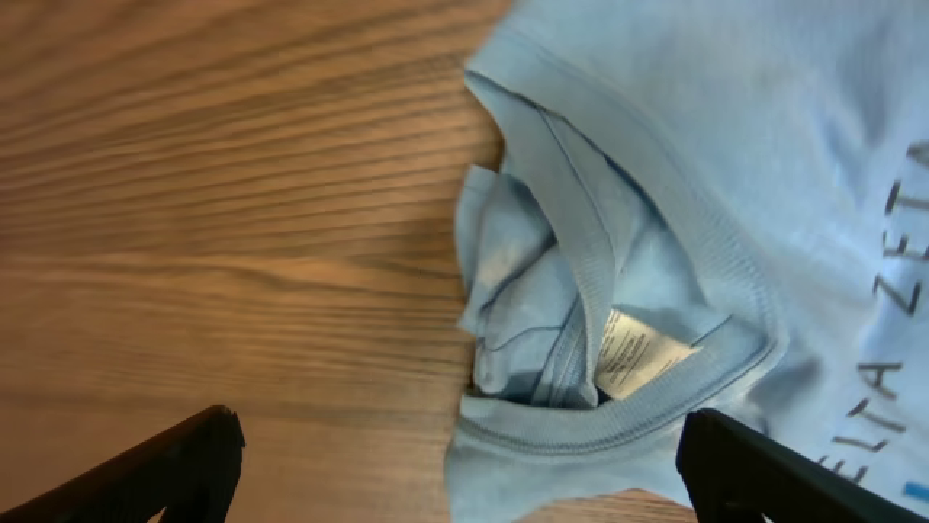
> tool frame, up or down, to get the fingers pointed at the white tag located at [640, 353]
Down.
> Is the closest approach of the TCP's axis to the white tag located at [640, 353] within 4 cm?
No.
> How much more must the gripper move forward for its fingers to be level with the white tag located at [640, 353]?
3.8 in.
